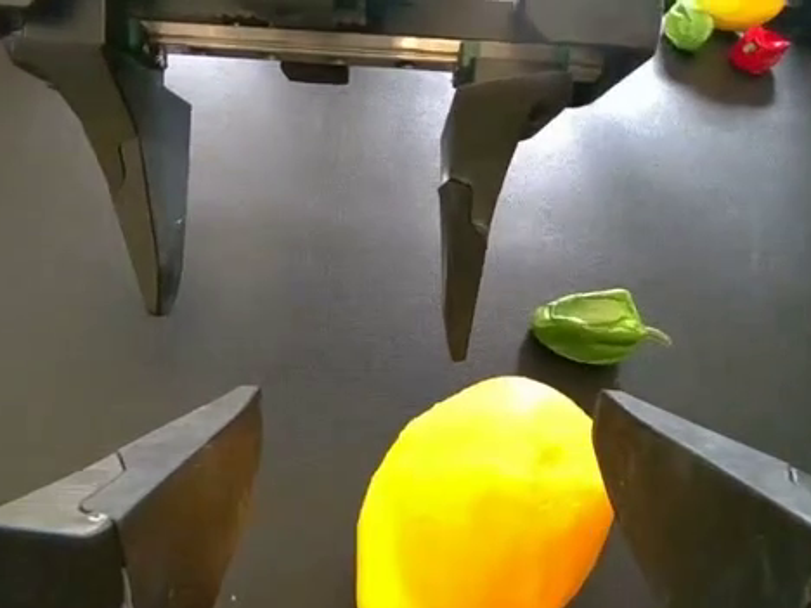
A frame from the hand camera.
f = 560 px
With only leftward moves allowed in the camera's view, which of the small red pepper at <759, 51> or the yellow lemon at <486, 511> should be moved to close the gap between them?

The small red pepper

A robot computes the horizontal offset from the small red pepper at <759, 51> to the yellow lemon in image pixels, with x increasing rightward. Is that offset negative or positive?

Negative

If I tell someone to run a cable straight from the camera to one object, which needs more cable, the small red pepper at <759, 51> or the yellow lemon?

The small red pepper

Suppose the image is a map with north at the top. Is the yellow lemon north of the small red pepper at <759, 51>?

No

